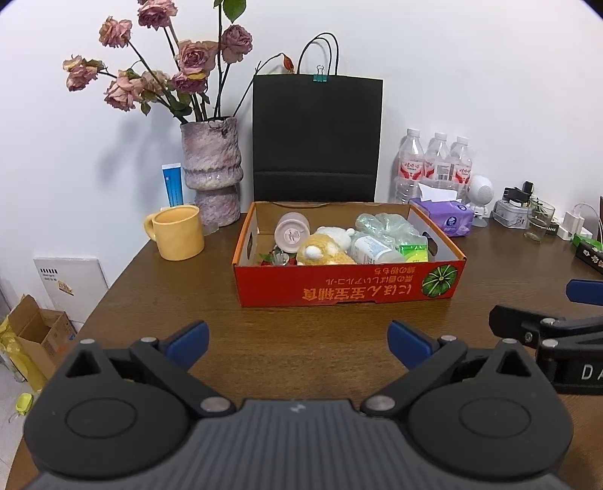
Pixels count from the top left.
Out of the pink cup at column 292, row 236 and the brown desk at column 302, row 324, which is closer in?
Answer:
the brown desk
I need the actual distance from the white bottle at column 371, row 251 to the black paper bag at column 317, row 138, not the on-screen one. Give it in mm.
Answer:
around 265 mm
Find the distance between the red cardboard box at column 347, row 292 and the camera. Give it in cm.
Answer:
around 37.8 cm
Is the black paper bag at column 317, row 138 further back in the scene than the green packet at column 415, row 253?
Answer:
yes
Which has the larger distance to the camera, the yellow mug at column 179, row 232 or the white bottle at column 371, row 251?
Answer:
the yellow mug
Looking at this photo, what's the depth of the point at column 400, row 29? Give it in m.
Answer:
around 0.489 m
